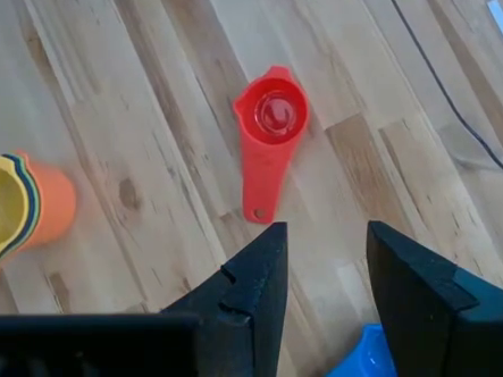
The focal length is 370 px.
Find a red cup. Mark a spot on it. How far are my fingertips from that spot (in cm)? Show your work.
Where the fingertips would meet: pixel (332, 236), depth ≈ 10.9 cm
Red cup: pixel (270, 105), depth ≈ 33.0 cm
Ahead = object depth − fingertip depth = 33.0 − 10.9 = 22.1 cm
Right of the fingertips ≈ -3.4 cm
Down from the fingertips ≈ -8.0 cm
Distance = √(ahead² + right² + down²) = √(22.1² + (-3.4)² + (-8.0)²) = 23.7 cm
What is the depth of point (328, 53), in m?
0.339
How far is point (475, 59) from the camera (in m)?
0.324
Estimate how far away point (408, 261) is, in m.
0.077
